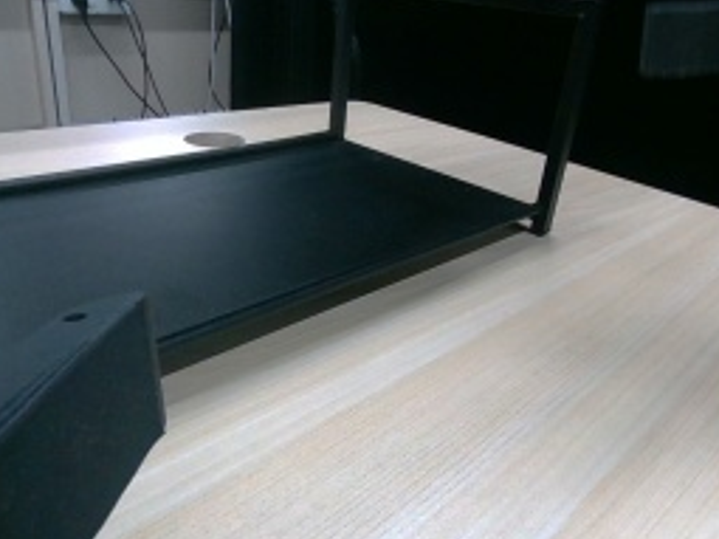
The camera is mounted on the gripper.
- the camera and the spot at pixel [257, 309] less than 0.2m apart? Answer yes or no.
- no
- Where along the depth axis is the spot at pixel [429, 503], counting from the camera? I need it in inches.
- 6.8in
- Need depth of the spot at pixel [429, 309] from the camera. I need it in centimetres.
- 27.7cm
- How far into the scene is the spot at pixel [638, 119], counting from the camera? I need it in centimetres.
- 91.1cm
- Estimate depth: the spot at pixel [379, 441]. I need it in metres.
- 0.193m
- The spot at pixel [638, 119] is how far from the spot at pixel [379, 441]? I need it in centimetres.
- 88.1cm
